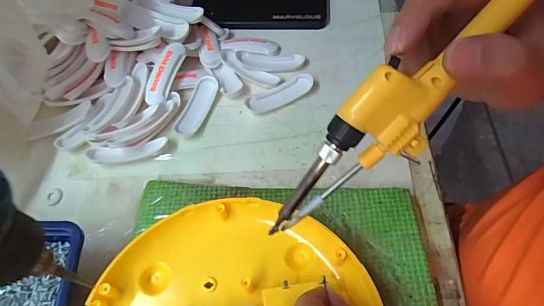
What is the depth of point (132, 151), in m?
0.319
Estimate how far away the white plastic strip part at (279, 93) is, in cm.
35.7
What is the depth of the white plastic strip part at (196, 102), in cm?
35.1
